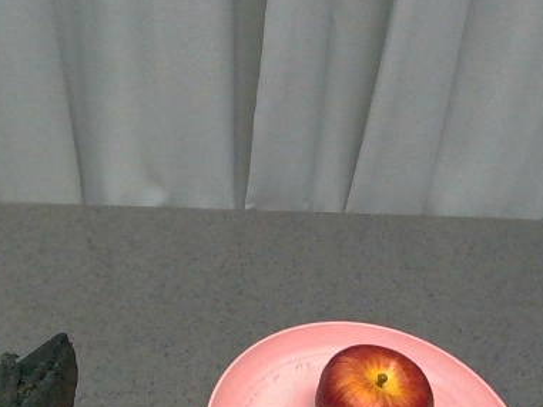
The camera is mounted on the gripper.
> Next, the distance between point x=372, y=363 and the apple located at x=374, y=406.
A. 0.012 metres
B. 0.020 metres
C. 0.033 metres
C
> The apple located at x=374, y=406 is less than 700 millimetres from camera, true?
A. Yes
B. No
A
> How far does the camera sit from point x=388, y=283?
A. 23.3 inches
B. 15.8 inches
A
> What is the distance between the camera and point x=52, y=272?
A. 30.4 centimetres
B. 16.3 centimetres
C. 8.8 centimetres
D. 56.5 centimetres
D
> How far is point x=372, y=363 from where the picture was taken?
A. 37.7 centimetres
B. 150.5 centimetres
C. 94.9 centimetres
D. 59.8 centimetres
A
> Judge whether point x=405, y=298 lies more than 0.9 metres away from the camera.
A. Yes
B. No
B
